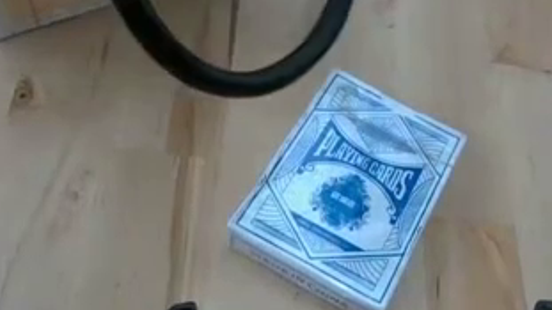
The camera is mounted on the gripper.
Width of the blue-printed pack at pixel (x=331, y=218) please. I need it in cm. 6.4 centimetres.
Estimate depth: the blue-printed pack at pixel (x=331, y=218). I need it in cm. 21.8 centimetres.
